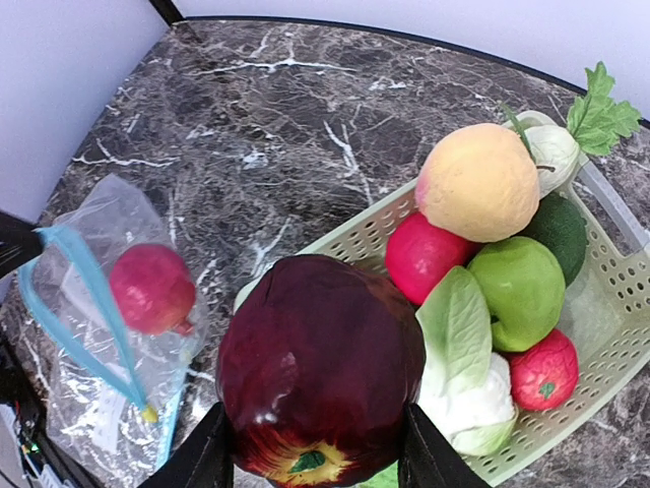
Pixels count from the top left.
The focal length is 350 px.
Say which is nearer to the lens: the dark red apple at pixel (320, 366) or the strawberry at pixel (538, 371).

The dark red apple.

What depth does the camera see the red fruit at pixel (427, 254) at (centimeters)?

23.3 cm.

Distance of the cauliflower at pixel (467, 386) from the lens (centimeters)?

17.6 cm.

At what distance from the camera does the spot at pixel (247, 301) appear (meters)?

0.105 m.

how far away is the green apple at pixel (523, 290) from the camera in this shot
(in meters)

0.181 m.

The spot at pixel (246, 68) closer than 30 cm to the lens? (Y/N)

N.

